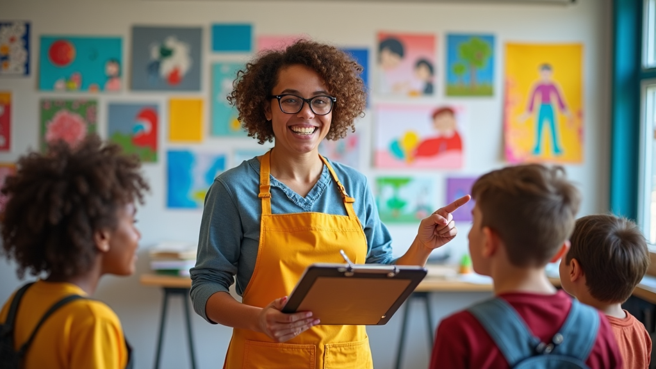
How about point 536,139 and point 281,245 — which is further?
point 536,139

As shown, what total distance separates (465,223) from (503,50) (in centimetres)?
109

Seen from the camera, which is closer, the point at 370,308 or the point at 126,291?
the point at 370,308

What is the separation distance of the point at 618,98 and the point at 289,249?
9.24 feet

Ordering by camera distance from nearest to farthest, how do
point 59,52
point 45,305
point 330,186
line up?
point 45,305
point 330,186
point 59,52

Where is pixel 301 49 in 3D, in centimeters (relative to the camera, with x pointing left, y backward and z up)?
(8, -185, 40)

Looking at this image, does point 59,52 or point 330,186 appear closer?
point 330,186

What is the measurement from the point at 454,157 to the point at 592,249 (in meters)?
2.23

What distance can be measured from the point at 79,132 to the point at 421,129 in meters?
2.08

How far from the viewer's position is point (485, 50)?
12.4 ft

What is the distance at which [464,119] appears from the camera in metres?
3.81

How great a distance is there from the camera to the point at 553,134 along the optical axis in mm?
3814

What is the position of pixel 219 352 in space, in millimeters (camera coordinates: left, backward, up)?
(668, -3809, -1030)

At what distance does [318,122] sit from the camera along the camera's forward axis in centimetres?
180

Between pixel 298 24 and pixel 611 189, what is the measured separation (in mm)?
2140

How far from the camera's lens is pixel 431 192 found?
382cm

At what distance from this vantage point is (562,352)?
116 centimetres

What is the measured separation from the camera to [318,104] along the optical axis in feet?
5.95

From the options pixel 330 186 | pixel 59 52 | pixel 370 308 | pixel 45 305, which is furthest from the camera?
pixel 59 52

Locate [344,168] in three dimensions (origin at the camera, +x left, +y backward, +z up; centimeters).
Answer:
(-5, -193, 5)

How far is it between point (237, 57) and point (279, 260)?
231cm

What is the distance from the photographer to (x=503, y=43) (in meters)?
3.80

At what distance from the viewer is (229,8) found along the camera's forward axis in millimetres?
3740
